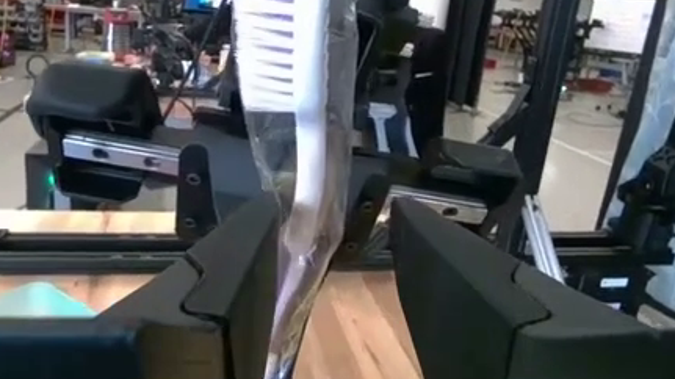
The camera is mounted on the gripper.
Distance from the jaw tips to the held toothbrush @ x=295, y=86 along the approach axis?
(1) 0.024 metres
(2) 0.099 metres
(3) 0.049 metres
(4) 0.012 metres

1

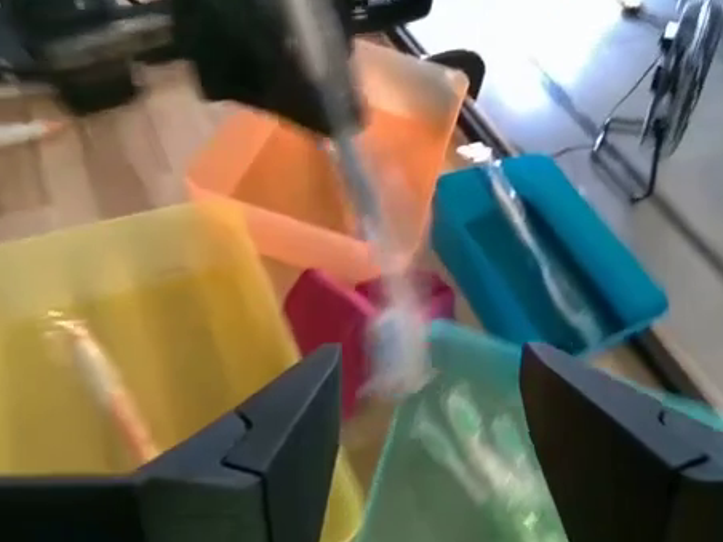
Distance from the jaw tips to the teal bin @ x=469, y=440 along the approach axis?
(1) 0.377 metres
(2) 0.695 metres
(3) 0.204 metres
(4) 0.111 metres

3

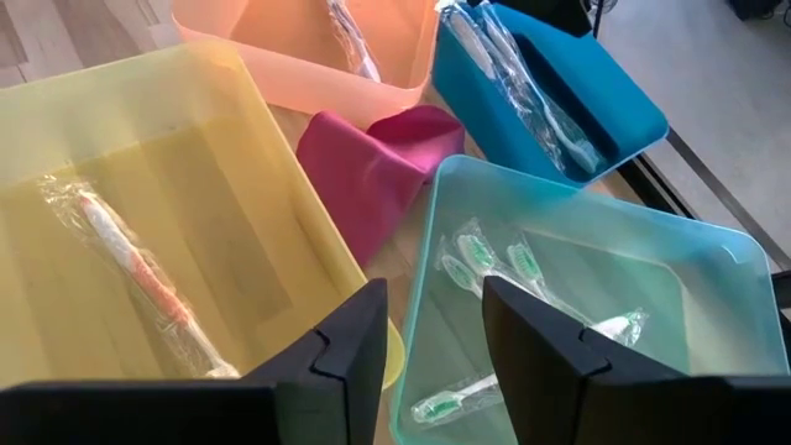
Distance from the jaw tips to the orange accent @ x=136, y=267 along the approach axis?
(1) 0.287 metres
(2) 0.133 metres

2

